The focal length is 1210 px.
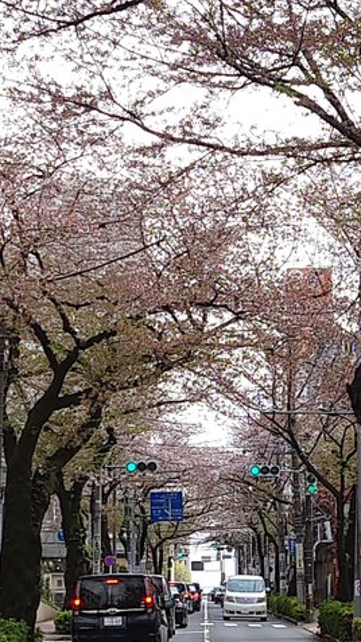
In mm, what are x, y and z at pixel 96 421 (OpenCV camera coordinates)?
(-1732, 2079, 25028)

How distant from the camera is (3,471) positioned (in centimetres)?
2319

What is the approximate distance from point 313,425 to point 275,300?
1922cm

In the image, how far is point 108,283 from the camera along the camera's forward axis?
22.1 m

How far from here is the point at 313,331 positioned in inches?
996

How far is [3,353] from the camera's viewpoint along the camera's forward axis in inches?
844

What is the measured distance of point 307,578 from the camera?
1758 inches

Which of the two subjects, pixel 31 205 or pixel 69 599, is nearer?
pixel 31 205

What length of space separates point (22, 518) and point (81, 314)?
13.4 feet

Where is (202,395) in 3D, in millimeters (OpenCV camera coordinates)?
(516, 1719, 28163)

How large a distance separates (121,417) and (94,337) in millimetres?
6915

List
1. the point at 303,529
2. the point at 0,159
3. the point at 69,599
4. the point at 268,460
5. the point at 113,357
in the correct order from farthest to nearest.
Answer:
the point at 268,460
the point at 303,529
the point at 69,599
the point at 113,357
the point at 0,159

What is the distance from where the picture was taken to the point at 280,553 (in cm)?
6472

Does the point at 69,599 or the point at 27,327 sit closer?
the point at 27,327

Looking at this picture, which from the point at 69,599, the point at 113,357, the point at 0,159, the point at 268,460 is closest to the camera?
the point at 0,159

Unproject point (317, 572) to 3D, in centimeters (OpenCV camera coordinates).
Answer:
(771, 1420, 6831)

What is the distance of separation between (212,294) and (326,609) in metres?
13.9

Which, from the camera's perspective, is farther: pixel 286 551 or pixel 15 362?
pixel 286 551

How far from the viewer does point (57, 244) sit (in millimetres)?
20843

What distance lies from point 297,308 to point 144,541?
4698 cm

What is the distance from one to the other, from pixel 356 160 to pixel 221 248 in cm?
640

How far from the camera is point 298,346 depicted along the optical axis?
27.2 meters

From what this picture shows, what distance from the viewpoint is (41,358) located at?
2658 cm
